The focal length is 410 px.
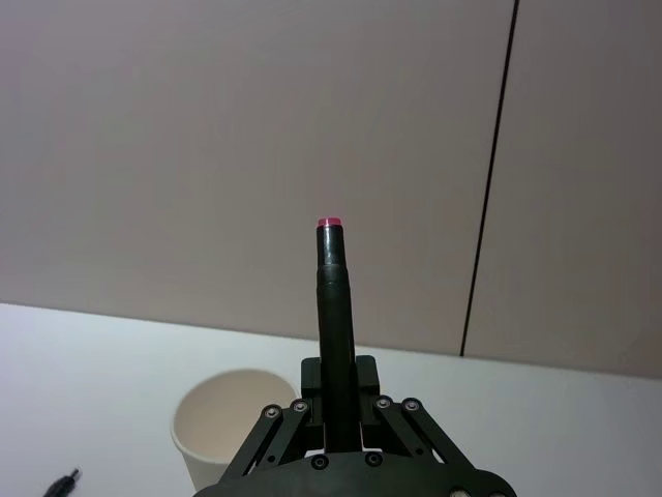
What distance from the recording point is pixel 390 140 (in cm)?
41.9

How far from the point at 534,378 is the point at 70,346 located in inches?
22.31

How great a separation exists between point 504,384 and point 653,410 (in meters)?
0.141

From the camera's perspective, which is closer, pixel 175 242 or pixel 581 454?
pixel 581 454

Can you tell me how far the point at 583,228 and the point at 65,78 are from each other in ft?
1.928

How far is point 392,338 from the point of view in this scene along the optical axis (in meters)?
0.526

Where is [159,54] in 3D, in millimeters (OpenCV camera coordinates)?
(-177, -204, 424)

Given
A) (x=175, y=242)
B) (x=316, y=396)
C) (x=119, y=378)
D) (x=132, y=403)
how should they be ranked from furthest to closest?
(x=175, y=242) > (x=119, y=378) > (x=132, y=403) > (x=316, y=396)

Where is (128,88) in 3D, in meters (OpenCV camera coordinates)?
(-0.220, -0.177, 0.446)

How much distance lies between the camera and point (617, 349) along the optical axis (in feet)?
1.562

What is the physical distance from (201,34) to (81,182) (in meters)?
0.247

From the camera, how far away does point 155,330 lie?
545mm

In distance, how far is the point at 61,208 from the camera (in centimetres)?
53.0

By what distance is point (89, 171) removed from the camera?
0.499 meters

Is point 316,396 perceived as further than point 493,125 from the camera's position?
No

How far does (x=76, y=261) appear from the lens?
1.849 feet

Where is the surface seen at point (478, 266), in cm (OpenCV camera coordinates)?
(17.0, 2.0, 46.1)

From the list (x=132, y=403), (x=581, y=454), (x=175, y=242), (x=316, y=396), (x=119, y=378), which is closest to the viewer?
(x=316, y=396)

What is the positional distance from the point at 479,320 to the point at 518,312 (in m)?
0.045

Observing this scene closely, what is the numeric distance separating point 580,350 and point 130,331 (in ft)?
1.872

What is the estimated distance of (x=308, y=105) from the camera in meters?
0.419

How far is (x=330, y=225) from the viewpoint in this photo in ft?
0.574

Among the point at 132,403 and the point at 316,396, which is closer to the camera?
the point at 316,396
